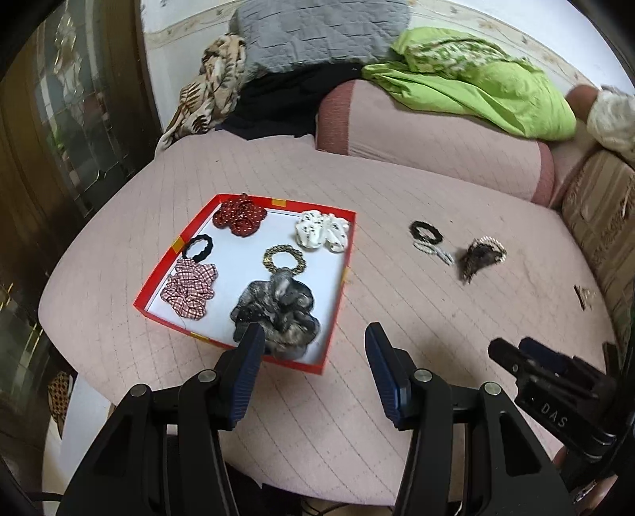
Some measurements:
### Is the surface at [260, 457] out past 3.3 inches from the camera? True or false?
true

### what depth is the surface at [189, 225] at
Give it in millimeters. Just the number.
367

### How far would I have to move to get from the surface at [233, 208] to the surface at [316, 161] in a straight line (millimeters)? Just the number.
302

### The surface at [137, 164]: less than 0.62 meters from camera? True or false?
false

